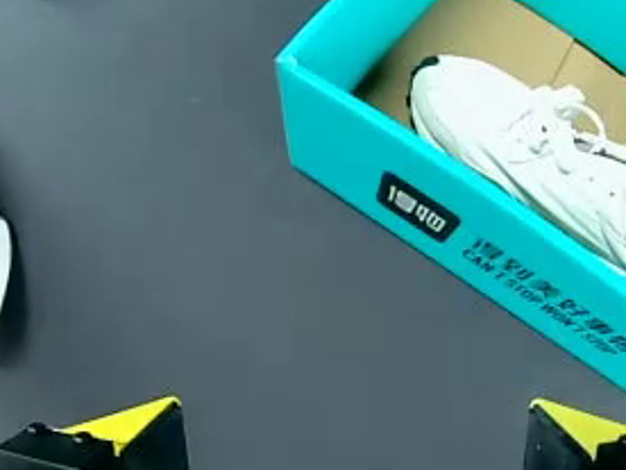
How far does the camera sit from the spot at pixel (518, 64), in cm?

The camera sees the spot at pixel (518, 64) at a depth of 40.8 cm.

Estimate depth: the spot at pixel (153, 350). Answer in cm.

The photo places the spot at pixel (153, 350) at a depth of 35.2 cm.

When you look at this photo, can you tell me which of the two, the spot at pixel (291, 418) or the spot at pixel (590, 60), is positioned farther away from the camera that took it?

Looking at the spot at pixel (291, 418) and the spot at pixel (590, 60), the one further back is the spot at pixel (590, 60).

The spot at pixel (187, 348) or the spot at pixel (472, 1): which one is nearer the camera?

In the depth comparison of the spot at pixel (187, 348) and the spot at pixel (472, 1), the closer one is the spot at pixel (187, 348).

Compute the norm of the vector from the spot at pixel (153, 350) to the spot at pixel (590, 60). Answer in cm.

The spot at pixel (590, 60) lies at a distance from the spot at pixel (153, 350) of about 49.6 cm.

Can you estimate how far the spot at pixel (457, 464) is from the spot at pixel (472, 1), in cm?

Measured in 3D, the distance from the spot at pixel (472, 1) to the spot at pixel (457, 464) is 43.5 cm.

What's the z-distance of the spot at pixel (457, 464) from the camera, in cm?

In camera coordinates, the spot at pixel (457, 464) has a depth of 32.2 cm.

